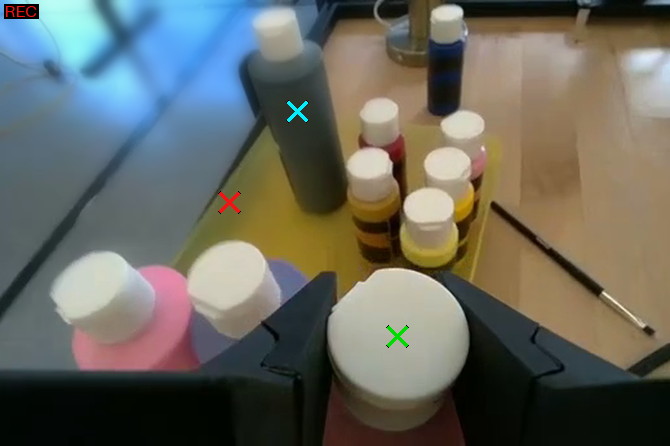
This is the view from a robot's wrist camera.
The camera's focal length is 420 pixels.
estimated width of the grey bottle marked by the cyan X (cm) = 4.7
